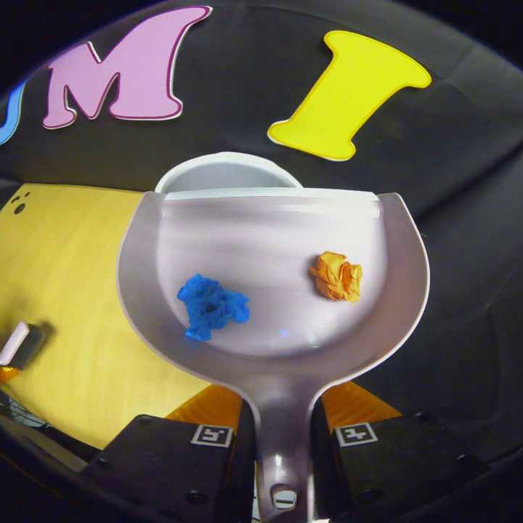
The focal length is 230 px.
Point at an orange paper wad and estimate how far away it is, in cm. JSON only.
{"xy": [336, 276], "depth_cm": 16.3}
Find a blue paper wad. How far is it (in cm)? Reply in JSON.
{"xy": [209, 305], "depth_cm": 15.9}
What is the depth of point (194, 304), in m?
0.16
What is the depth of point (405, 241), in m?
0.16
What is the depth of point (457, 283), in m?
0.42
